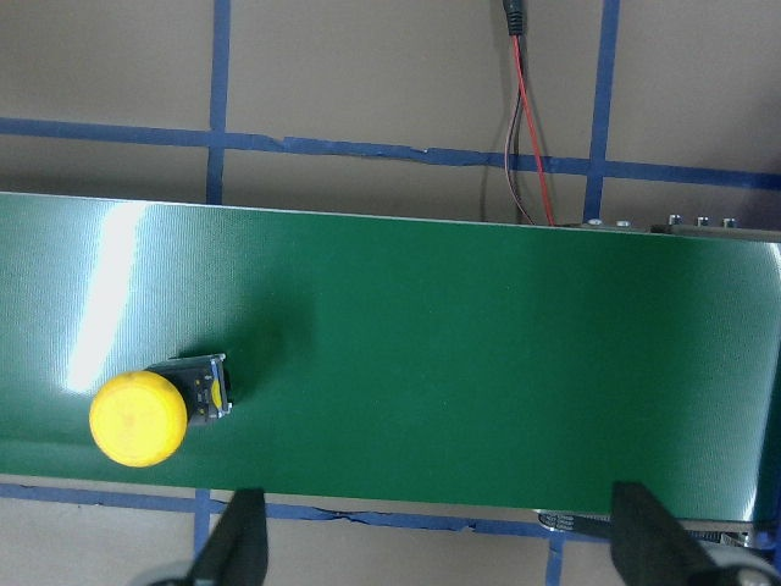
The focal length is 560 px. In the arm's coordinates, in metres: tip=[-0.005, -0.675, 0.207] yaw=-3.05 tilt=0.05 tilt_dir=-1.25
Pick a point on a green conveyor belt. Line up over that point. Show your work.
Green conveyor belt: at (416, 360)
Where the gripper would land: (420, 394)
Error right in the image ~ -0.001 m
Error up in the image ~ 0.018 m
Image right, in the arm's axes = (cos(yaw), sin(yaw)) = (cos(-3.05), sin(-3.05)) = (-0.996, -0.091)
Image up, in the arm's axes = (-sin(yaw), cos(yaw)) = (0.091, -0.996)
Move = error right * image right + error up * image up = -0.001 * (-0.996, -0.091) + 0.018 * (0.091, -0.996) = (0.003, -0.018) m
Goal = tip + move = (-0.005, -0.675) + (0.003, -0.018) = (-0.002, -0.693) m
Length of the move = sqrt(0.003**2 + (-0.018)**2) = 0.018 m
Lined up to begin with (within 0.02 m)? 0.018 < 0.02, so yes
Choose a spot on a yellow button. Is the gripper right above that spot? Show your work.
Yellow button: at (139, 412)
Where the gripper would land: (420, 394)
Error right in the image ~ -0.125 m
Error up in the image ~ 0.004 m
Image right, in the arm's axes = (cos(yaw), sin(yaw)) = (cos(-3.05), sin(-3.05)) = (-0.996, -0.091)
Image up, in the arm's axes = (-sin(yaw), cos(yaw)) = (0.091, -0.996)
Move = error right * image right + error up * image up = -0.125 * (-0.996, -0.091) + 0.004 * (0.091, -0.996) = (0.125, 0.007) m
Goal = tip + move = (-0.005, -0.675) + (0.125, 0.007) = (0.120, -0.668) m
Length of the move = sqrt(0.125**2 + 0.007**2) = 0.125 m
Lined up (within 0.02 m)? 0.125 >= 0.02, so no
